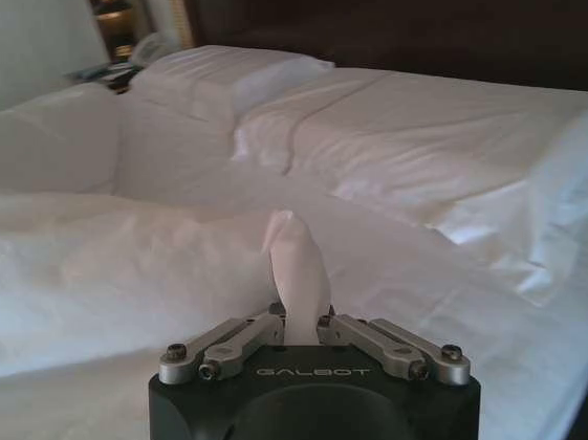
Prompt: Need the closer of the point at x=422, y=165 and the point at x=543, y=309 to the camera. Reply in plain English.
Response: The point at x=543, y=309 is in front.

Prompt: what is distance between the point at x=522, y=185 and the point at x=544, y=189
In cm, please. Reply in plain English.
Response: Estimated: 4.1 cm.

Prompt: Find the distance between the point at x=528, y=289 and the camera. In cm, please. Reply in plain English.
Response: It's 64.9 cm away.

